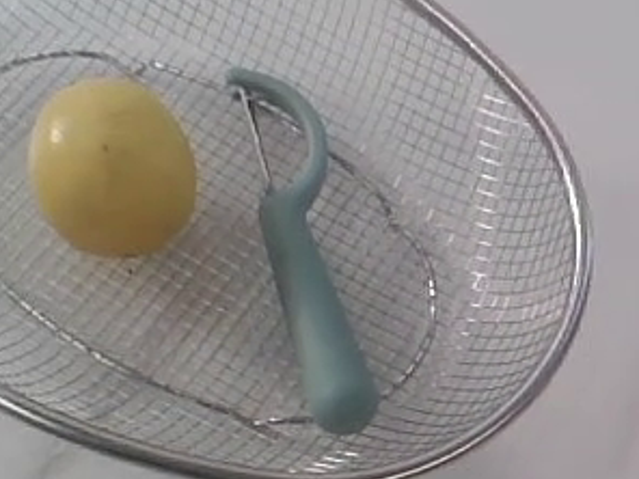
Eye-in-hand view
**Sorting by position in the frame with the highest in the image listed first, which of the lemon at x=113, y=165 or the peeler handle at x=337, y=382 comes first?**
The lemon.

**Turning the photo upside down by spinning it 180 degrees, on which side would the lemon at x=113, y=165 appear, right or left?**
Right.

